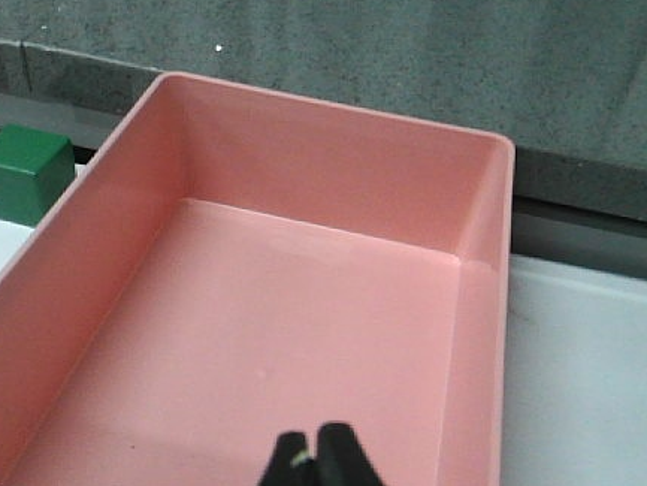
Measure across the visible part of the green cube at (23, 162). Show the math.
Real size ~ 6.6 cm
Edge pixels: (10, 219), (31, 129)
Size in pixels = sqrt((31 - 10)**2 + (219 - 129)**2) = 92 px
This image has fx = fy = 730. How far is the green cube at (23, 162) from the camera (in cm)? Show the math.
Depth = focal length * real size / size in pixels = 730 * 6.6 / 92 = 52.4 cm
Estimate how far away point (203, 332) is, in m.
0.46
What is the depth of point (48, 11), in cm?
56.2
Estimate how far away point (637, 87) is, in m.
0.57
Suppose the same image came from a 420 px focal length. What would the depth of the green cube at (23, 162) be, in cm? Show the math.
Depth = focal length * real size / size in pixels = 420 * 6.6 / 92 = 30.1 cm
